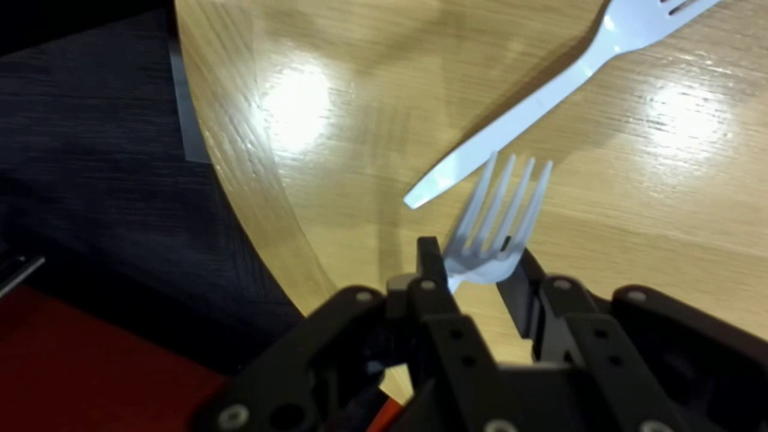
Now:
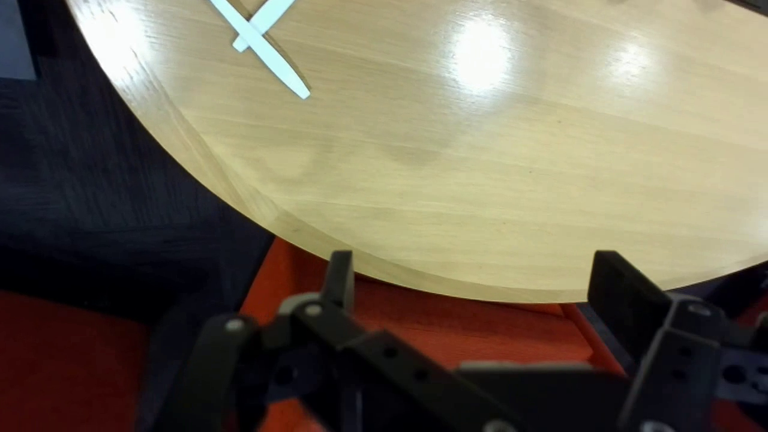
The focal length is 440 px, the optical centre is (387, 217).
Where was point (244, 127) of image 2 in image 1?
hidden
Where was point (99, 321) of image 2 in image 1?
hidden
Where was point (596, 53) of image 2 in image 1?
out of view
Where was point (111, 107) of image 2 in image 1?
hidden
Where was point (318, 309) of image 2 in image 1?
on the gripper
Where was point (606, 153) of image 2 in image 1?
out of view
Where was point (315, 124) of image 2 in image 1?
hidden
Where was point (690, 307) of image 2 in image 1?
on the gripper
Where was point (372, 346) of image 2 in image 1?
on the gripper
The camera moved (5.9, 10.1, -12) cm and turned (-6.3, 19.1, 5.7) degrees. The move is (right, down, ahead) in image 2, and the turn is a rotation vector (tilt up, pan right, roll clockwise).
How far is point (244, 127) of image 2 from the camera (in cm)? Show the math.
Match in image 1: hidden, so can't triangulate
Depth by eye ~ 36.6 cm
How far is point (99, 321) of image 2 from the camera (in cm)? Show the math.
Match in image 1: hidden, so can't triangulate
Depth by eye ~ 93.8 cm
